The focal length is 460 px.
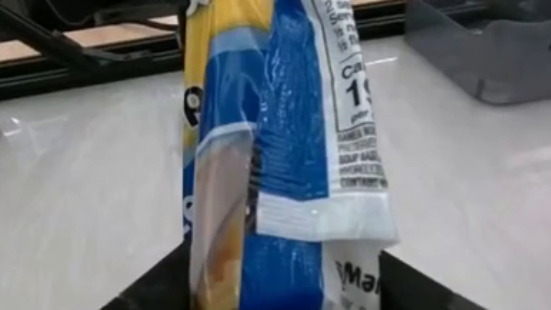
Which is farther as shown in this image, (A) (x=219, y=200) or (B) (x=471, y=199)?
(B) (x=471, y=199)

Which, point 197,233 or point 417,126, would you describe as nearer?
point 197,233

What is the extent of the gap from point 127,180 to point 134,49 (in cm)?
22.7

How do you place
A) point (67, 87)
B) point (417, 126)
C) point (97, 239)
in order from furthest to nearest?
1. point (67, 87)
2. point (417, 126)
3. point (97, 239)

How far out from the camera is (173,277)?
0.079 meters

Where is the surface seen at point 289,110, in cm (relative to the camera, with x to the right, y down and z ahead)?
(0.2, -0.8, 8.1)

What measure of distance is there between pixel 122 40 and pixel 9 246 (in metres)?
0.313

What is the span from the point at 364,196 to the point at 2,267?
30.2 cm

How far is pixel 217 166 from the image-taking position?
78 millimetres

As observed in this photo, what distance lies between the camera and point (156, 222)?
0.328m

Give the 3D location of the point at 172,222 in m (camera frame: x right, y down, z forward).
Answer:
(-0.076, 0.049, 0.328)

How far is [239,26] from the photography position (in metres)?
0.085

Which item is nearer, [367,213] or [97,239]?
[367,213]

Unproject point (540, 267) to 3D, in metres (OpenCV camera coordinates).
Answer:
(0.160, 0.069, 0.298)

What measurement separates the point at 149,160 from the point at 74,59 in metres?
0.180

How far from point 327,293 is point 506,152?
0.363m

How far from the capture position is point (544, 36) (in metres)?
0.405

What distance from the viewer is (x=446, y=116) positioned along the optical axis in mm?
433

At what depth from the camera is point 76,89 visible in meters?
0.492

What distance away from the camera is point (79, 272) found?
289 mm

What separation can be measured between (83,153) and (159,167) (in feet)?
0.251

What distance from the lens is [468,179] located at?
0.365 m

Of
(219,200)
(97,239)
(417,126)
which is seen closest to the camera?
(219,200)
